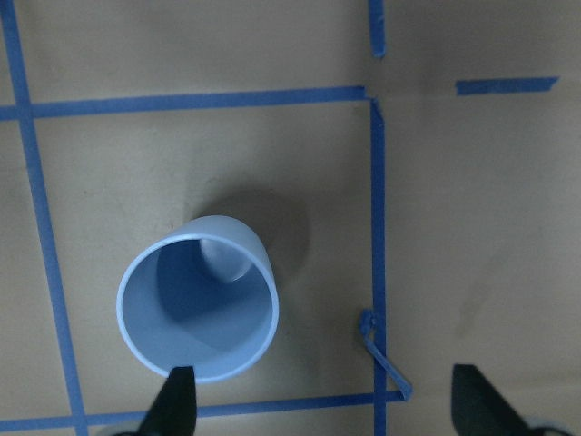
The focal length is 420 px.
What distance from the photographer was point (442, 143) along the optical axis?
0.298 m

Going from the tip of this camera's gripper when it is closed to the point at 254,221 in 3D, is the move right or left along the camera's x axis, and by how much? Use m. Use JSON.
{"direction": "left", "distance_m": 0.041}

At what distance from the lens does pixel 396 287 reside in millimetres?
320

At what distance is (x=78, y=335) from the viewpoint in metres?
0.316

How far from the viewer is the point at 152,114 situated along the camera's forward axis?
28.4 cm

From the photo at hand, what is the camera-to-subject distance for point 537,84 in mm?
293

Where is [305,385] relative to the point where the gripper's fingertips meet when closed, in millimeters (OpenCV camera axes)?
(-3, 76, 174)

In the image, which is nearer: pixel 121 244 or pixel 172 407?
pixel 172 407

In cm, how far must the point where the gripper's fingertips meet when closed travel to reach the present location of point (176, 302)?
13.7

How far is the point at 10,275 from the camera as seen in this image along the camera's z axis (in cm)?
30.3

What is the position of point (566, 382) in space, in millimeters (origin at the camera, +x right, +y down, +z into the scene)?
(226, 137, 346)

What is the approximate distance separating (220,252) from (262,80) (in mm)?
125

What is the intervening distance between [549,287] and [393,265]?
0.414 ft

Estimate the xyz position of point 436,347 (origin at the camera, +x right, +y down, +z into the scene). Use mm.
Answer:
(112, 103, 333)

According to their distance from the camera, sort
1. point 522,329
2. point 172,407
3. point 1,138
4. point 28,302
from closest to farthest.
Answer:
point 172,407 < point 1,138 < point 28,302 < point 522,329

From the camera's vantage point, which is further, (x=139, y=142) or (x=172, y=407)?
(x=139, y=142)

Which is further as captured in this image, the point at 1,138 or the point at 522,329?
the point at 522,329

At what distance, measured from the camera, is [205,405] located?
1.098ft

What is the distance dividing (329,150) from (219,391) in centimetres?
20.7

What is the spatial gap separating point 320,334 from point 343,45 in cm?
21.1

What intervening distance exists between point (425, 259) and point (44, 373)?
0.303 m

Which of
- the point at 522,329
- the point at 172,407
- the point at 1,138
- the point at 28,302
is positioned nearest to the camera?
the point at 172,407

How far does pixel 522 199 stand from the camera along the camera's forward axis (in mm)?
310

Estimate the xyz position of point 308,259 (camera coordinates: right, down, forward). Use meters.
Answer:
(0.010, 0.031, 0.312)

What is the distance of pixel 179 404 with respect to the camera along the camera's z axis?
12.4cm

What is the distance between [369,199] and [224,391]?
18.9cm

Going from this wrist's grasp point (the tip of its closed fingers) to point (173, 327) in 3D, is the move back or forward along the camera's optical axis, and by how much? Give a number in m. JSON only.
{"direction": "forward", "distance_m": 0.088}
